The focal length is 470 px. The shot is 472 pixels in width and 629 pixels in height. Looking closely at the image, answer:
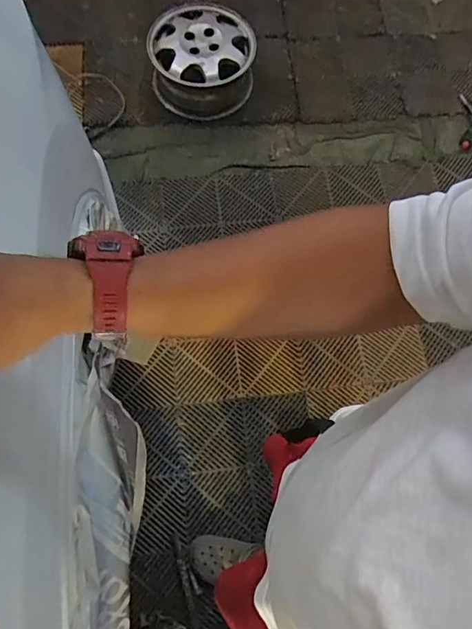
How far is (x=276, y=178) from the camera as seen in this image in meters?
1.671

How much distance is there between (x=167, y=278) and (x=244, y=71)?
1473 mm

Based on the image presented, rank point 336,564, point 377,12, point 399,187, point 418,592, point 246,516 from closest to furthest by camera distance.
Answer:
1. point 418,592
2. point 336,564
3. point 246,516
4. point 399,187
5. point 377,12

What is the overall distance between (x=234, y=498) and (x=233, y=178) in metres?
1.055

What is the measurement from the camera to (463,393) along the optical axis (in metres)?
0.296

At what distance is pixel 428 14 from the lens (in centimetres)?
209.6

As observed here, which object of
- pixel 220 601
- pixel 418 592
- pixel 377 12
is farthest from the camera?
pixel 377 12

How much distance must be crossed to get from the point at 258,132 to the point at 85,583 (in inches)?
59.97

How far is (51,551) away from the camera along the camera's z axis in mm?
425

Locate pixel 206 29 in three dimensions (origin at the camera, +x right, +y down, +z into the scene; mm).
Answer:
(-102, -983, 1623)

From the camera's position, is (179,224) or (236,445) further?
(179,224)

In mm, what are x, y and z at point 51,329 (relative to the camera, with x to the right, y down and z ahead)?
(-117, 10, 298)

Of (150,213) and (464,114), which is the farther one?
(464,114)

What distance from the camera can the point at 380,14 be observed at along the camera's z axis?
2.004 meters

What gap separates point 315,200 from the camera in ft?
5.472

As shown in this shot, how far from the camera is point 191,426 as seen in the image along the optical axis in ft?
4.633

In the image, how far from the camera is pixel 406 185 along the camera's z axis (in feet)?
5.628

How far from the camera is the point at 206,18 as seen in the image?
1624mm

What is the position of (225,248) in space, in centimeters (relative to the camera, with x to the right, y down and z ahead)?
(-0.7, -4.6, 33.0)

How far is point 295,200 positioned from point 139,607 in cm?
133.6

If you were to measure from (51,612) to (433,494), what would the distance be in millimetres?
358

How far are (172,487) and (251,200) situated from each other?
97.1cm
